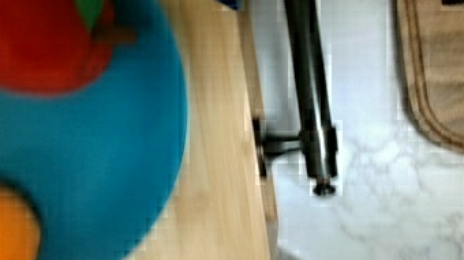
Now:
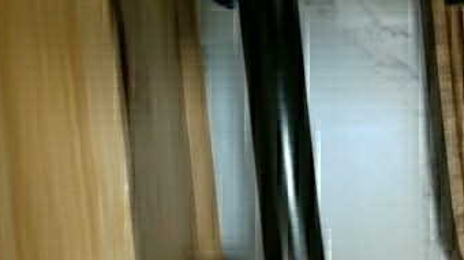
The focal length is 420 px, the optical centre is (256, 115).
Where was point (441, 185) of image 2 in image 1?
[401, 71]
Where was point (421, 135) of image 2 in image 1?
[389, 40]
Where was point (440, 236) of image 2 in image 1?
[401, 103]
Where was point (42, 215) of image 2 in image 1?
[202, 50]
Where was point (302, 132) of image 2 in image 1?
[315, 22]
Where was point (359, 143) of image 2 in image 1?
[350, 47]
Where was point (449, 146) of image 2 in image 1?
[405, 43]
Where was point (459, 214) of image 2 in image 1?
[411, 84]
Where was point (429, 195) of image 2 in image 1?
[394, 78]
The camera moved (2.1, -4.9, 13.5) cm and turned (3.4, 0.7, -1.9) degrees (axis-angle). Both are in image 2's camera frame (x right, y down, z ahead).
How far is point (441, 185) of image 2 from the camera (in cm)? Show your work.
Match in image 1: (401, 71)
Lens distortion: small
Corrected for the turn = (401, 71) rotated by (-3.4, -0.7, 1.9) degrees = (396, 101)
Shift in y = 101 − 185 = -84 px
Pixels from centre = 101 − 115 = -14 px
Depth = (focal length × move down − pixels from centre × move ahead) / shift = (420 × (-4.9) − (-14) × 13.5) / (-84) = (-2058 − (-189)) / (-84) = -1869 / (-84) = 22.2 cm
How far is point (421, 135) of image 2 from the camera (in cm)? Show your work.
Match in image 1: (389, 40)
Lens distortion: small
Corrected for the turn = (389, 40) rotated by (-3.4, -0.7, 1.9) degrees = (384, 70)
Shift in y = 70 − 135 = -65 px
Pixels from centre = 70 − 115 = -45 px
Depth = (focal length × move down − pixels from centre × move ahead) / shift = (420 × (-4.9) − (-45) × 13.5) / (-65) = (-2058 − (-607.5)) / (-65) = -1450.5 / (-65) = 22.3 cm
